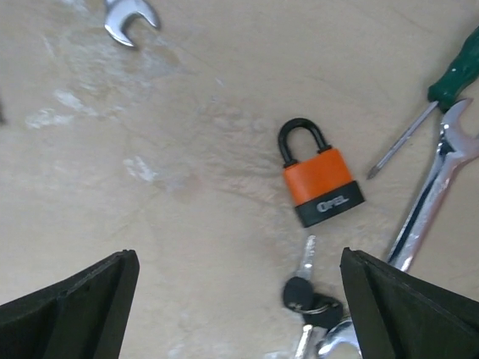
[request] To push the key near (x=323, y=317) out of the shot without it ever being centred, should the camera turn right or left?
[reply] Left.
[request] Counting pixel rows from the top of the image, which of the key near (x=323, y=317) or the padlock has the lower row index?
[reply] The padlock.
